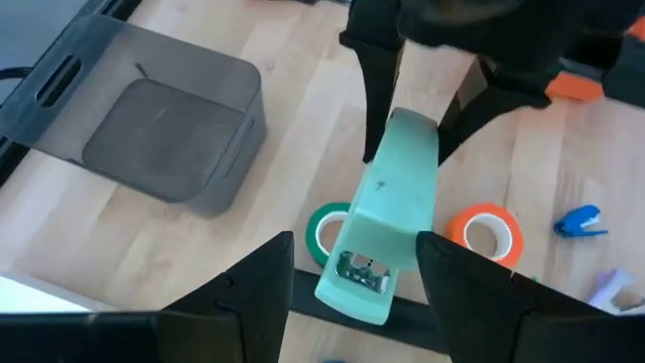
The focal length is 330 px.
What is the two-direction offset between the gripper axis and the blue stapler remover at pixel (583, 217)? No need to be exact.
right by 23 cm and down by 7 cm
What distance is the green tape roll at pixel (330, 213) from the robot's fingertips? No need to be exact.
18 cm
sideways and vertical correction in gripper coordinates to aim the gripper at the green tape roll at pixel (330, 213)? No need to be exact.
left by 1 cm and down by 7 cm
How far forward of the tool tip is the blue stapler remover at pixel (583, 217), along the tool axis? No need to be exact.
17 cm
